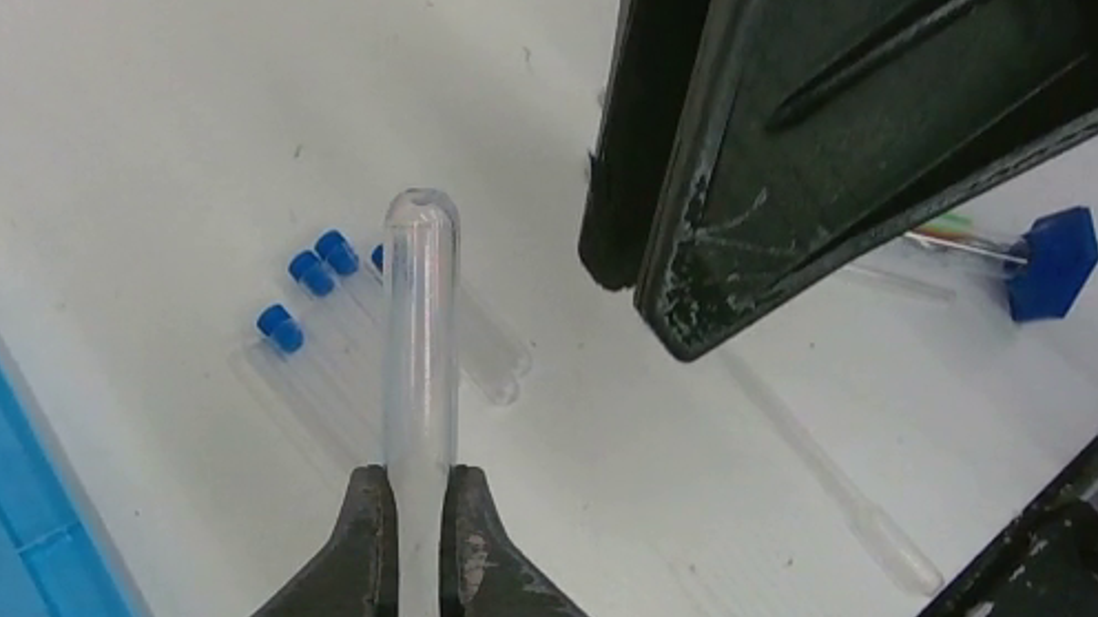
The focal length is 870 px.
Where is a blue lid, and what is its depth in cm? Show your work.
Pixel: (1061, 244)
Endpoints: (1053, 213), (1053, 317)
Apparent span = 317 - 213 = 104 px
Physical span: about 4.8 cm
Distance = focal length * physical span / apparent span = 870 * 4.8 / 104 = 40.2 cm
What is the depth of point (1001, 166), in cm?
11.3
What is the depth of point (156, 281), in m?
0.341
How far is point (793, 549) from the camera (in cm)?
33.0
